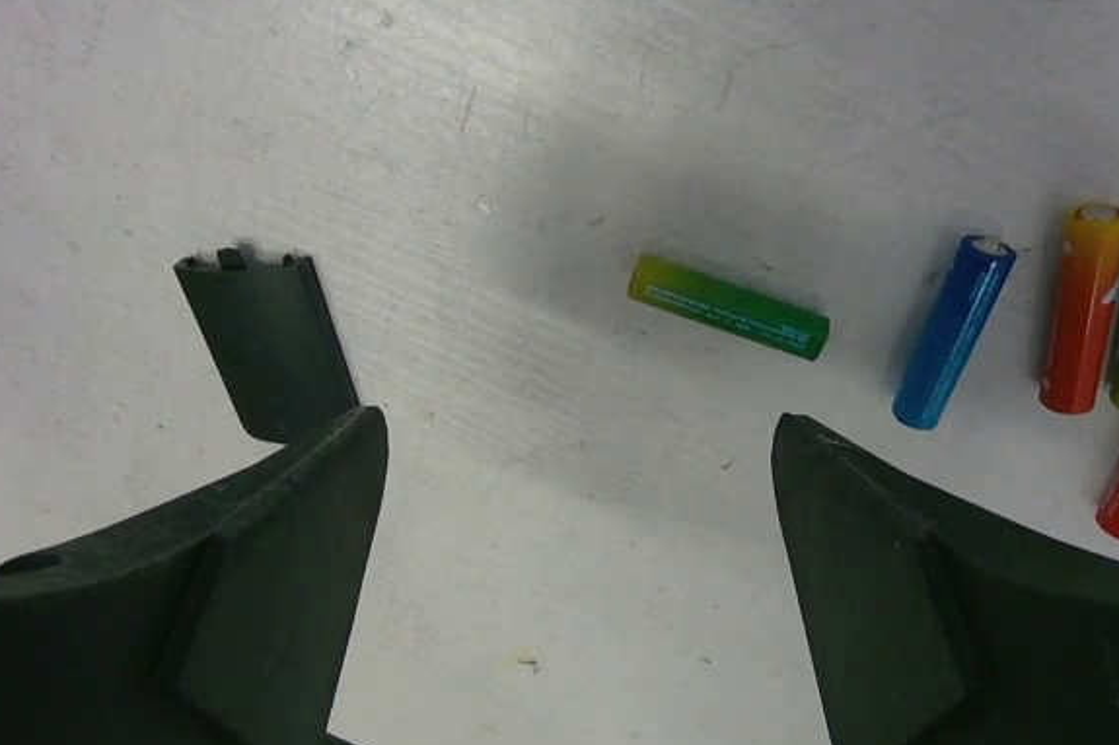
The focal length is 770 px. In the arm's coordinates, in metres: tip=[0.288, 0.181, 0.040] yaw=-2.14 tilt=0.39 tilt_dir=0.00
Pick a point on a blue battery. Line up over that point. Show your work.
Blue battery: at (981, 265)
Where the gripper would land: (612, 332)
Offset right in the image: about 0.072 m
Offset up in the image: about 0.031 m
Image right, in the arm's axes = (cos(yaw), sin(yaw)) = (cos(-2.14), sin(-2.14)) = (-0.539, -0.842)
Image up, in the arm's axes = (-sin(yaw), cos(yaw)) = (0.842, -0.539)
Move = offset right * image right + offset up * image up = 0.072 * (-0.539, -0.842) + 0.031 * (0.842, -0.539) = (-0.013, -0.077) m
Goal = tip + move = (0.288, 0.181) + (-0.013, -0.077) = (0.275, 0.104) m
Distance to move = sqrt((-0.013)^2 + (-0.077)^2) = 0.078 m
Lined up already (within 0.02 m)? 0.078 >= 0.02, so no
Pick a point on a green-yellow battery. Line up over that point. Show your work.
Green-yellow battery: at (662, 284)
Where the gripper would land: (612, 332)
Offset right in the image: about 0.011 m
Offset up in the image: about 0.019 m
Image right, in the arm's axes = (cos(yaw), sin(yaw)) = (cos(-2.14), sin(-2.14)) = (-0.539, -0.842)
Image up, in the arm's axes = (-sin(yaw), cos(yaw)) = (0.842, -0.539)
Move = offset right * image right + offset up * image up = 0.011 * (-0.539, -0.842) + 0.019 * (0.842, -0.539) = (0.010, -0.020) m
Goal = tip + move = (0.288, 0.181) + (0.010, -0.020) = (0.298, 0.161) m
Distance to move = sqrt(0.010^2 + (-0.020)^2) = 0.022 m
Lined up already (within 0.02 m)? 0.022 >= 0.02, so no
